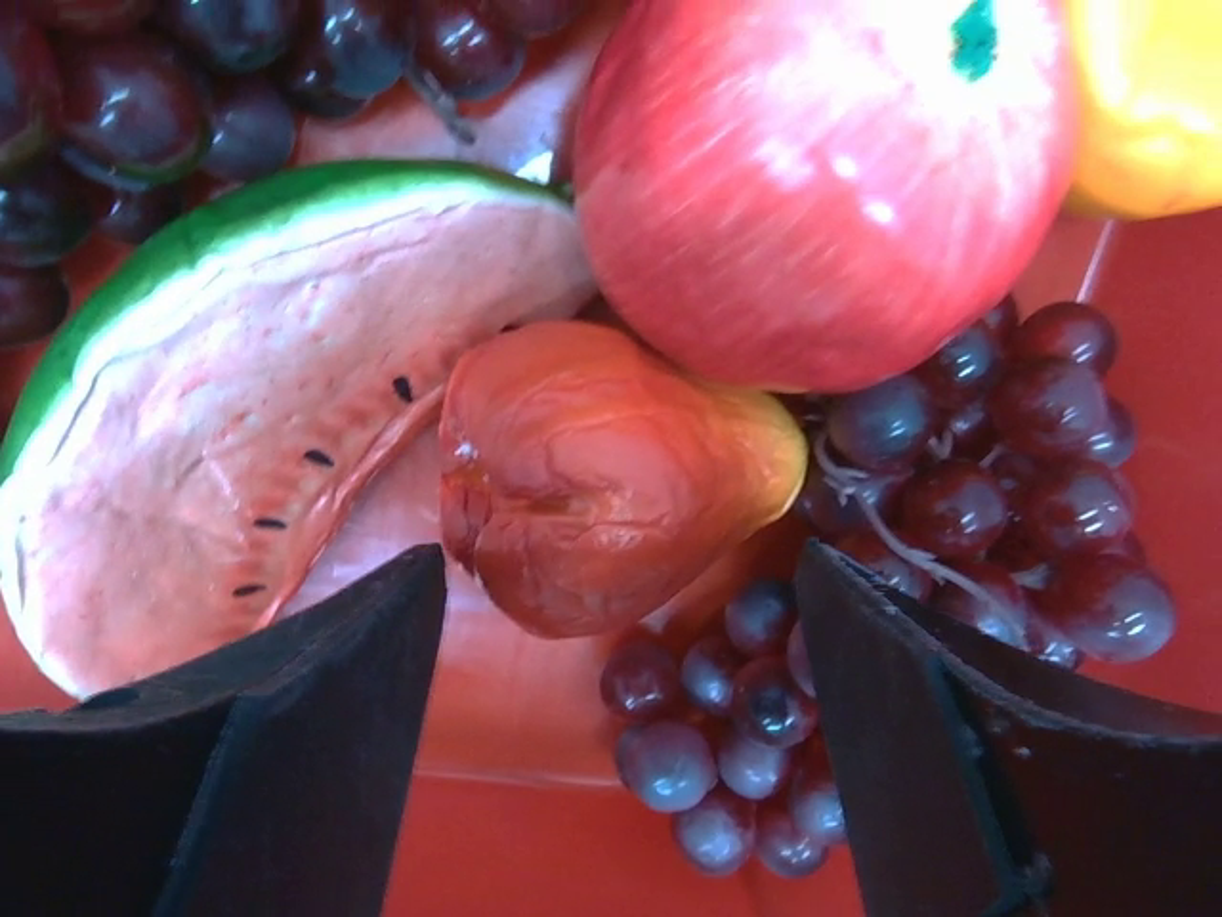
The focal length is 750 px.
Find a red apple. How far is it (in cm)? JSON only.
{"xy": [820, 172], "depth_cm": 10.1}
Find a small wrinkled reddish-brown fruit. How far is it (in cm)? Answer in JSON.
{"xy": [590, 478], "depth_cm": 12.1}
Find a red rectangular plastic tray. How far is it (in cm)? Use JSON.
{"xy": [535, 853], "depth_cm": 18.3}
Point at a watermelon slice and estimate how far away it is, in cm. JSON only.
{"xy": [249, 383], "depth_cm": 13.2}
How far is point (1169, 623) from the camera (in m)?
0.137
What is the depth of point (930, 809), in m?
0.086
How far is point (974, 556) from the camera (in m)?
0.148
